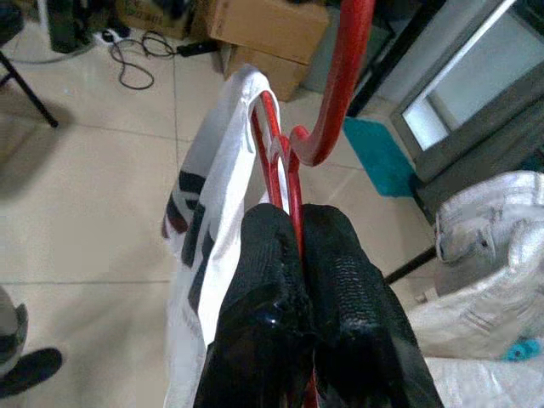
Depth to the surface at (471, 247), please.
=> 43.2cm from the camera.
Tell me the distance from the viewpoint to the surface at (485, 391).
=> It's about 31.4cm away.
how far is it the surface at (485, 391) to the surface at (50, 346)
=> approx 82.1cm
